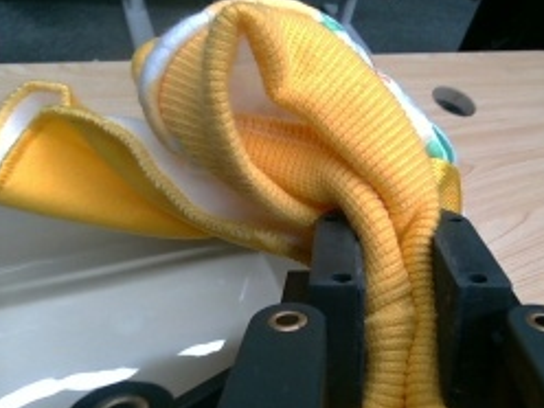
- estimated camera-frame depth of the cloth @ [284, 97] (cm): 9
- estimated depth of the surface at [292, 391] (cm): 6
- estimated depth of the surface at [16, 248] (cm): 26
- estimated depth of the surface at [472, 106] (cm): 48
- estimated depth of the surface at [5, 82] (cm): 37
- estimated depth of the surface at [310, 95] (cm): 9
